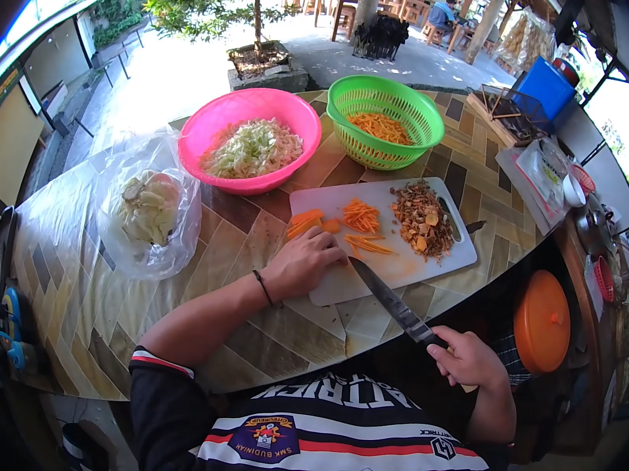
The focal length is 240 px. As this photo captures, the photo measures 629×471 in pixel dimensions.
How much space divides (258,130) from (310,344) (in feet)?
1.199

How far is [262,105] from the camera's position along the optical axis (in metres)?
0.446

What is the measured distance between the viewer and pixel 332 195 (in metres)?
0.424

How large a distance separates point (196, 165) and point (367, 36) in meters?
2.963

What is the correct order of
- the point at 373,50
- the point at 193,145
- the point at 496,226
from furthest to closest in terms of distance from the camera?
the point at 373,50, the point at 496,226, the point at 193,145

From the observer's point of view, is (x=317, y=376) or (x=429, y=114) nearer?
(x=317, y=376)

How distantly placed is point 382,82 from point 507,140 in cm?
54.4

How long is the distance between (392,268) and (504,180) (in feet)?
1.609

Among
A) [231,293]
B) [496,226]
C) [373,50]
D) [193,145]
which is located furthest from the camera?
[373,50]

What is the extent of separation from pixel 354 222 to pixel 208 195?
26.7cm

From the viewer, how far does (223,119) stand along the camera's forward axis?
0.437 meters

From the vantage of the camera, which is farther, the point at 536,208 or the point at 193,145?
the point at 536,208

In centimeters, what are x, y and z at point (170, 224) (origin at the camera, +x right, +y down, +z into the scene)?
(-22.9, -1.6, 33.7)

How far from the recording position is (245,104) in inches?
17.18

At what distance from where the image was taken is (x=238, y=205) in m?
0.407

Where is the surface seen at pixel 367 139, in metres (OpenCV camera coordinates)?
(0.085, -0.156, 0.366)

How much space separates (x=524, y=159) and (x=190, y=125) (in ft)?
3.015

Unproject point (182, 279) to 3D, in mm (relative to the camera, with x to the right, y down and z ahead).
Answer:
(-211, 70, 340)

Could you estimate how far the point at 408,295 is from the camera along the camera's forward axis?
36.8 cm

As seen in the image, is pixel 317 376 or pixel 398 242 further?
pixel 398 242

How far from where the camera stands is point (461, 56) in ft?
10.923

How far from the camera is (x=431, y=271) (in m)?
0.381

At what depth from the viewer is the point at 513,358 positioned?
0.443 metres
